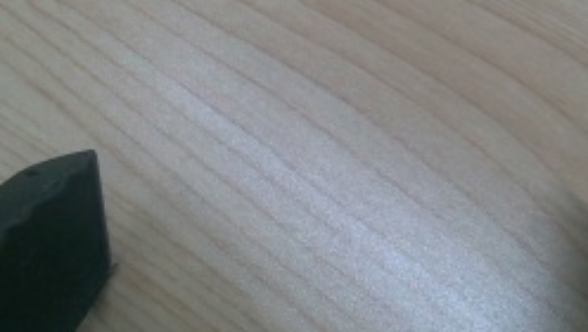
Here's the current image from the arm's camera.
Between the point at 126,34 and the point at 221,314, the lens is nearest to the point at 221,314.
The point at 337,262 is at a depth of 9.9 cm.
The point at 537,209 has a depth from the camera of 10.1 cm.
